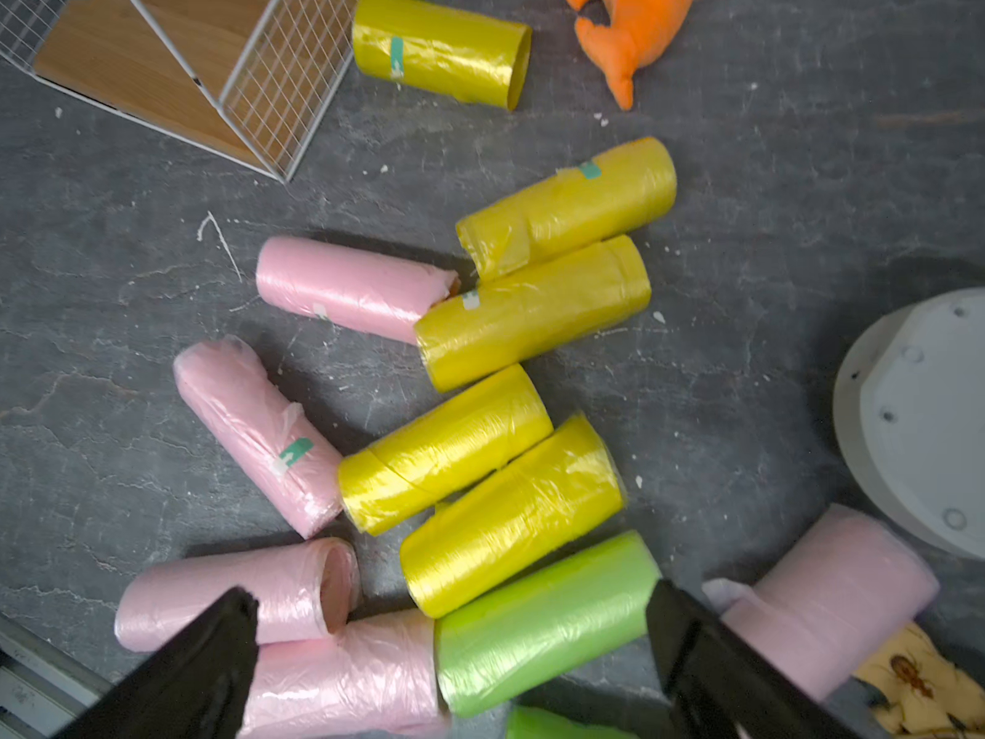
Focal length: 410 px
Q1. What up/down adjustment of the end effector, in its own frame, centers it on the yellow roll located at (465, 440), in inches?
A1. Down 2.3 inches

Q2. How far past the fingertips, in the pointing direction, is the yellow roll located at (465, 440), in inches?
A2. Around 5.6 inches

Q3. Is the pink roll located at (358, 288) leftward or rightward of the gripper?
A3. Left

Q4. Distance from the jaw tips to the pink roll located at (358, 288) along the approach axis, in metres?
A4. Around 0.203 metres

